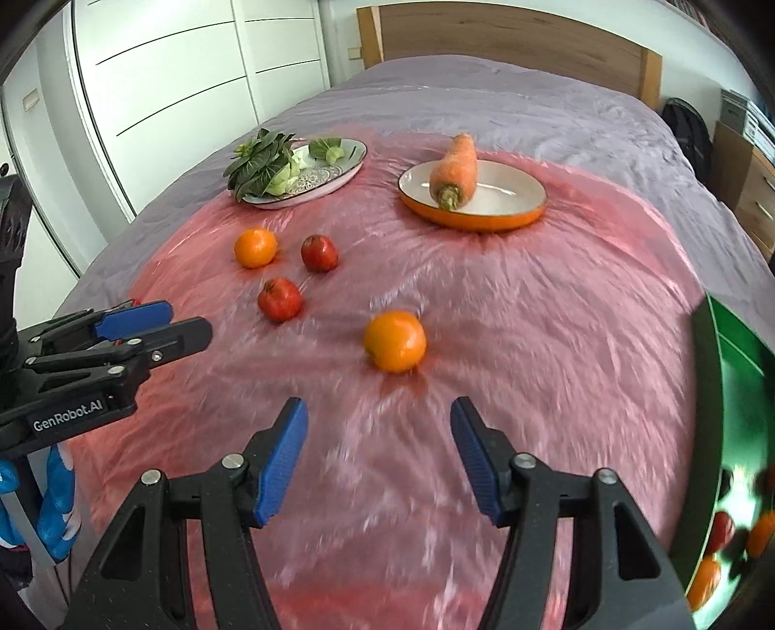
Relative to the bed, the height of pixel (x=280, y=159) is 5.3 cm.
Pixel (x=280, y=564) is 0.0 cm above the bed.
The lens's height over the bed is 15.3 cm.
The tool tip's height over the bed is 3.1 cm.
